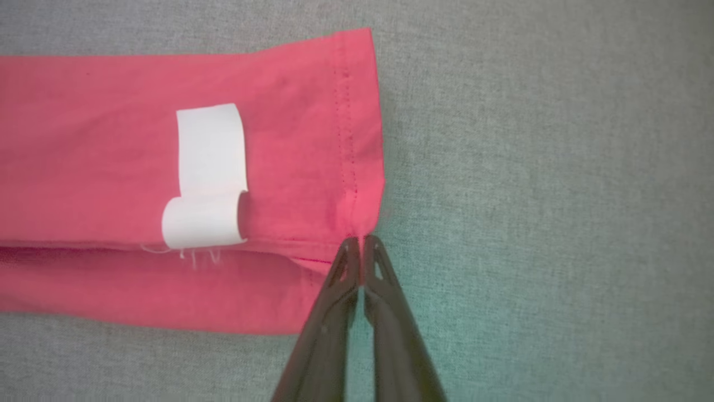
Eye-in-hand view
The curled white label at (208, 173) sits 11.3 centimetres from the camera.
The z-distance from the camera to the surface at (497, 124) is 14.2 centimetres.
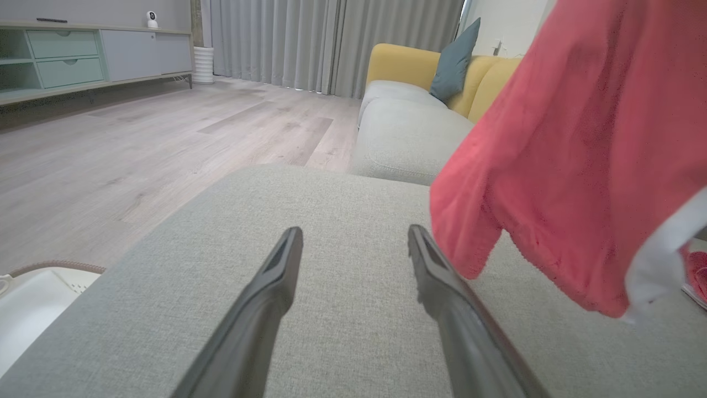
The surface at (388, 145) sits 76.3 centimetres from the camera.
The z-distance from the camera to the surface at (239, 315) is 6.8 centimetres.
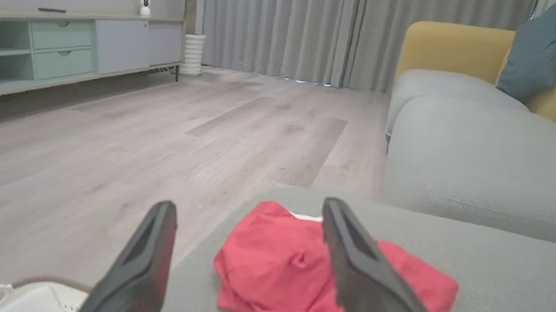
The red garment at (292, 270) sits 31.4 centimetres from the camera.
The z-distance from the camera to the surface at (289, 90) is 333.8 centimetres.
